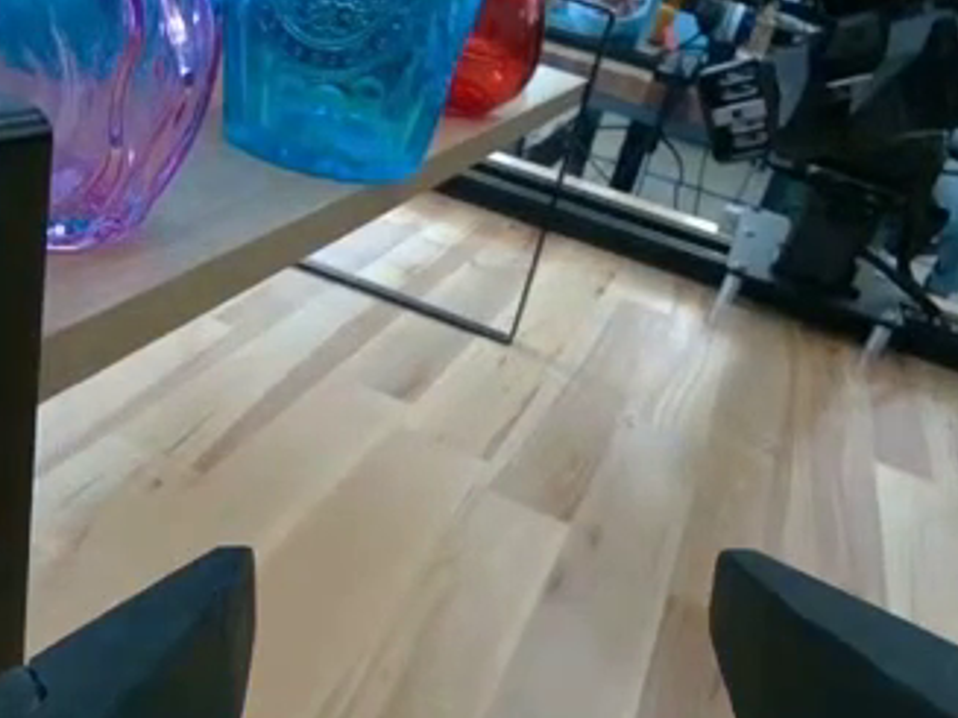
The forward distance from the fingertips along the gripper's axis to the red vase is 25.1 cm.
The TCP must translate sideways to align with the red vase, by 1.9 cm to the right.
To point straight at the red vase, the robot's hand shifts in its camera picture up.
